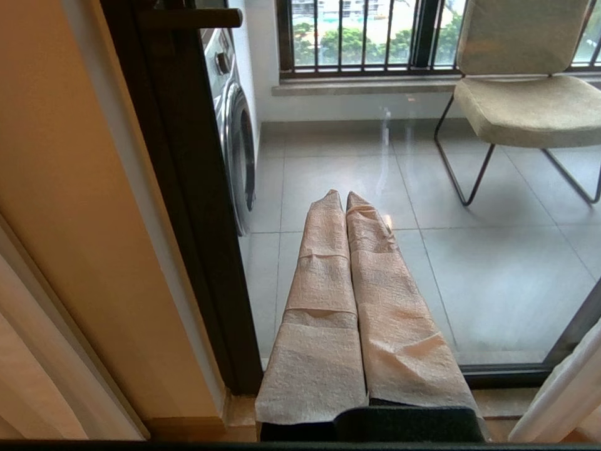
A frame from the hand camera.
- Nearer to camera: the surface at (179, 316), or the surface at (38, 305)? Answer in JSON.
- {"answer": "surface at (38, 305)"}
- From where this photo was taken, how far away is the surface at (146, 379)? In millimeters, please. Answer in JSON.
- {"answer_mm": 924}
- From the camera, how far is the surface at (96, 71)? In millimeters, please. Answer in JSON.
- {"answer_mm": 503}
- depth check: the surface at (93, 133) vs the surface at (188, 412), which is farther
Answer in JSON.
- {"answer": "surface at (188, 412)"}
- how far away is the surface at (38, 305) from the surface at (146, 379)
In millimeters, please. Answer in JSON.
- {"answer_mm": 362}
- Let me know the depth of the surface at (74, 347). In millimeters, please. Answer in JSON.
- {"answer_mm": 727}
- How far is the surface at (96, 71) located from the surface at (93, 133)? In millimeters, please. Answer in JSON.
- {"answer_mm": 78}
